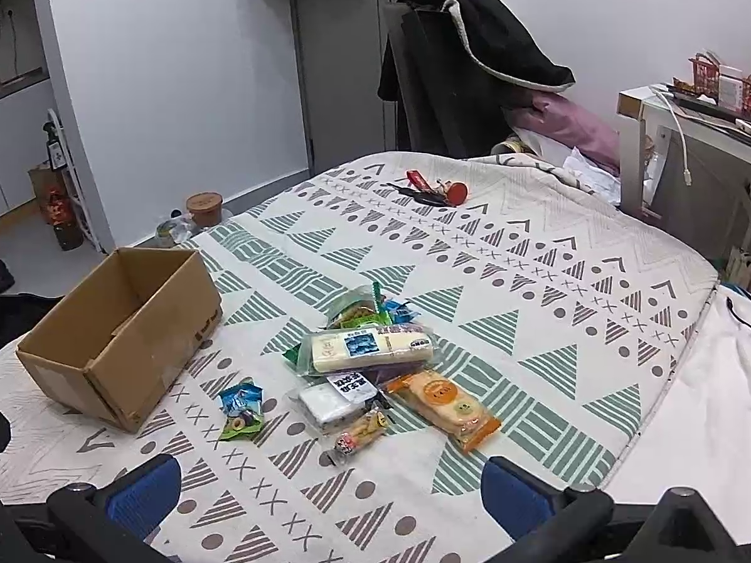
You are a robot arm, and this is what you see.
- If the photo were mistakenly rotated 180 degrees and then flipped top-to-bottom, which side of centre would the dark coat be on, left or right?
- Left
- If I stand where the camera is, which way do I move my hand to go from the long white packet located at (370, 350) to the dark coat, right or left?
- Right
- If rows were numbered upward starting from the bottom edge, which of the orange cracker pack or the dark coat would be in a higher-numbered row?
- The dark coat
